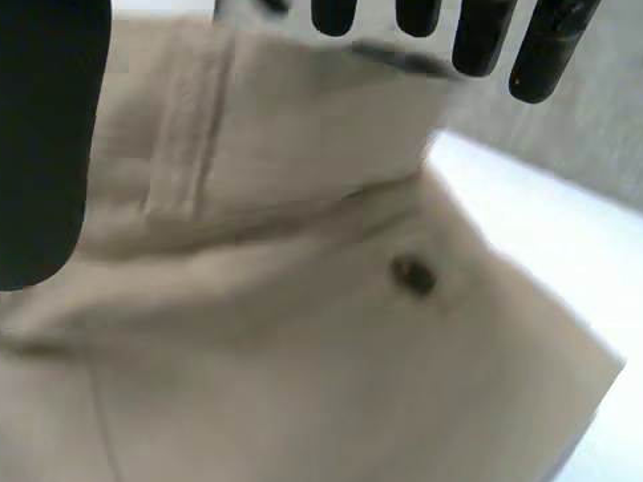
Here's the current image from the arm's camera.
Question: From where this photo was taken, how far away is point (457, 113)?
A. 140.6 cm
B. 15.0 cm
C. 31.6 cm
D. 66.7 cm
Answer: D. 66.7 cm

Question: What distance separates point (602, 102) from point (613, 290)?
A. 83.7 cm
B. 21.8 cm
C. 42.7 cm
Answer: B. 21.8 cm

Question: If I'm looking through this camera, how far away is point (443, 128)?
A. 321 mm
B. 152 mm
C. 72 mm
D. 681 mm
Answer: D. 681 mm

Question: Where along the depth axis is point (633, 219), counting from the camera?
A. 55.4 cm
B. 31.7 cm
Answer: A. 55.4 cm

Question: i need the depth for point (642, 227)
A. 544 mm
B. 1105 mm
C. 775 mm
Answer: A. 544 mm

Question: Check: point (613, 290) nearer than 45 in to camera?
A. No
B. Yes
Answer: B. Yes

